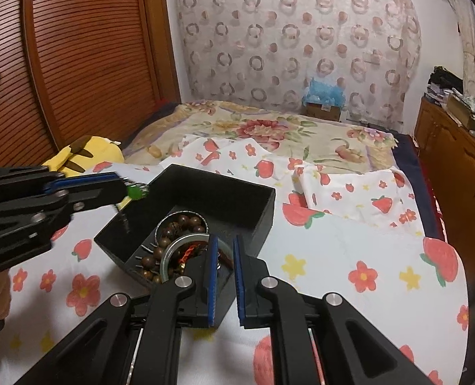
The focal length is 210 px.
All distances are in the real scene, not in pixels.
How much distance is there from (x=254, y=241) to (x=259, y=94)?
1.985 m

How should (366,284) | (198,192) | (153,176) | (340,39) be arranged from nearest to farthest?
(366,284)
(198,192)
(153,176)
(340,39)

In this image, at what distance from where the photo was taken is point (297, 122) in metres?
1.098

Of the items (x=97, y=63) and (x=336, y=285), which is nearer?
(x=336, y=285)

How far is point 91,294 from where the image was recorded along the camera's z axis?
0.167 metres

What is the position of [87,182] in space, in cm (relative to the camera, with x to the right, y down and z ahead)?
(-9.8, -0.6, 11.0)

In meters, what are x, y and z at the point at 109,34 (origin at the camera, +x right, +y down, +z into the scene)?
(-0.622, -0.794, 0.660)

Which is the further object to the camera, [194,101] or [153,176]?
[194,101]

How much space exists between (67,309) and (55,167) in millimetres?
548

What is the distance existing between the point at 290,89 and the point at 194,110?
1.031 metres

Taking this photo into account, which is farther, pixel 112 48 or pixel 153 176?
pixel 112 48

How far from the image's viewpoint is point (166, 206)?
244mm

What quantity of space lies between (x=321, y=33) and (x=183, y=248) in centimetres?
195.2

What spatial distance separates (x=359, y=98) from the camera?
151.0 cm

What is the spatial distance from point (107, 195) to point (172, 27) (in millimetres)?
2325

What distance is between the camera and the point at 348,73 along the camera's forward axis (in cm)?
142.9

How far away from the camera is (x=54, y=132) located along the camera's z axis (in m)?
0.587

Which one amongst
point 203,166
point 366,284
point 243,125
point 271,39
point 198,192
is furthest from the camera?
point 271,39

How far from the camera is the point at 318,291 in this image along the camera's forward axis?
0.168 m

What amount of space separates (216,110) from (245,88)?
85.5 cm

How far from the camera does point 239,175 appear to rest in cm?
71.1

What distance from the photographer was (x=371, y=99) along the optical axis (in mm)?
1451

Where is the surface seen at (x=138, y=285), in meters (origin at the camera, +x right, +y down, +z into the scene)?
(-0.100, 0.096, 0.182)
